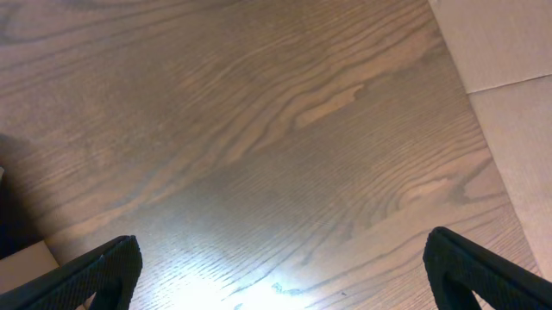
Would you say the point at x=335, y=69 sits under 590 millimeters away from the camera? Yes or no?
yes
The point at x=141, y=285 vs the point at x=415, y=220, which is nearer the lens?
the point at x=141, y=285
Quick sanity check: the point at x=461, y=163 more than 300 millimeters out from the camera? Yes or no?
yes
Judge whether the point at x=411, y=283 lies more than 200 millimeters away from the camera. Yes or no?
yes
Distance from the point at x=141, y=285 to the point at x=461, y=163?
502 millimeters
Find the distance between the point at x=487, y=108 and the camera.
430 millimeters
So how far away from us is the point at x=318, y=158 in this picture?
400 millimeters
